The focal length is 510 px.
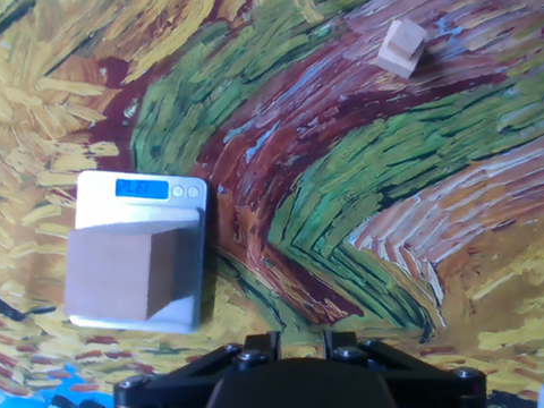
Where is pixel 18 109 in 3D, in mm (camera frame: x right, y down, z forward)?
(-209, -78, 441)

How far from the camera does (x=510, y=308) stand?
396 mm

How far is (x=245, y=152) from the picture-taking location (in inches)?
16.50

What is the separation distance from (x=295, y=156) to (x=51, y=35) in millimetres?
224

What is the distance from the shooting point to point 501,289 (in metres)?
0.397

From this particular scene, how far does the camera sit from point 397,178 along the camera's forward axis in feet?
1.327

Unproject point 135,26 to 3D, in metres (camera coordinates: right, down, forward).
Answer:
(-0.111, -0.145, 0.428)

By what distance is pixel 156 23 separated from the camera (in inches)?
16.75

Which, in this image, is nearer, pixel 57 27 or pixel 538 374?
pixel 538 374

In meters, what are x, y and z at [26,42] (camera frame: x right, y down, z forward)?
(-0.202, -0.133, 0.439)

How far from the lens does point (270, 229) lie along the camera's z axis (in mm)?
413

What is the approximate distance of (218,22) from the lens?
16.51 inches

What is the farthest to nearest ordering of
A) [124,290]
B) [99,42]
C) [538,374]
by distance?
1. [99,42]
2. [538,374]
3. [124,290]

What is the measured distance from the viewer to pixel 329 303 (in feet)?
1.359

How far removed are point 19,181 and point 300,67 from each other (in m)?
0.251

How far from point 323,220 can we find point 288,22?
0.163m

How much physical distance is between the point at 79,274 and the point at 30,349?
0.133 m

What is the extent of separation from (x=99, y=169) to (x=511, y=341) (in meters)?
0.361

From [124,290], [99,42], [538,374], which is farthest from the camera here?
[99,42]

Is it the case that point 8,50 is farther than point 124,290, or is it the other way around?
point 8,50

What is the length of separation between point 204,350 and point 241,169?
0.499 feet

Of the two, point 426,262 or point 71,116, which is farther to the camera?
point 71,116

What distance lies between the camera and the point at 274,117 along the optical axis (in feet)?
1.366
